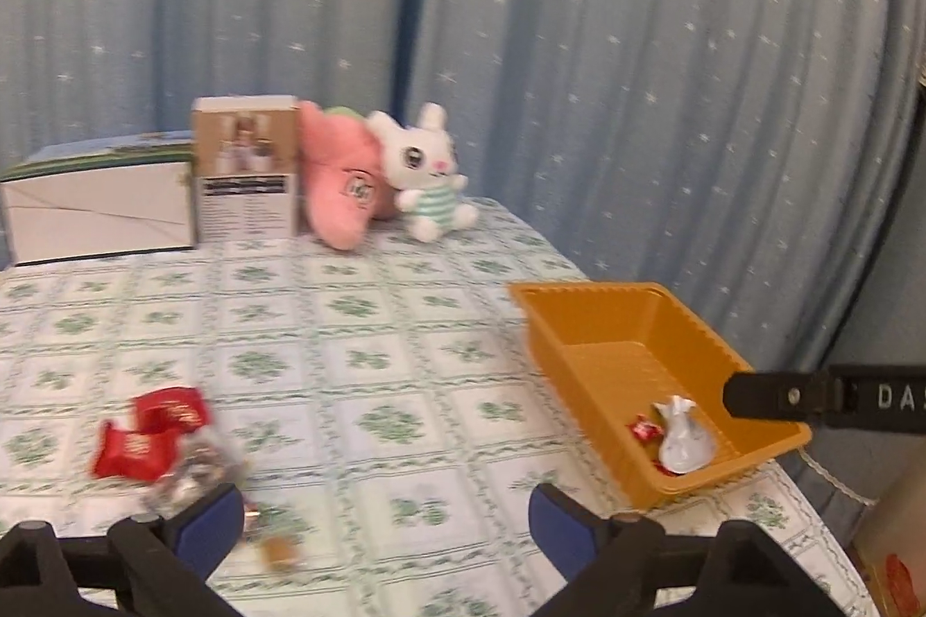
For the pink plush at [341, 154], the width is 0.110m.
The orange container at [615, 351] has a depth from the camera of 0.541m.
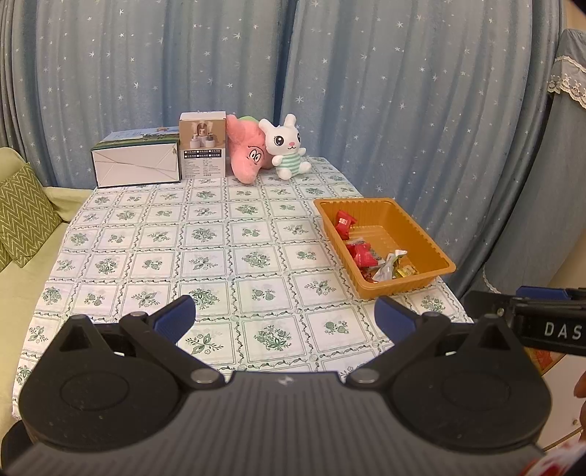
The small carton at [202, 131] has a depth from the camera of 0.702m.
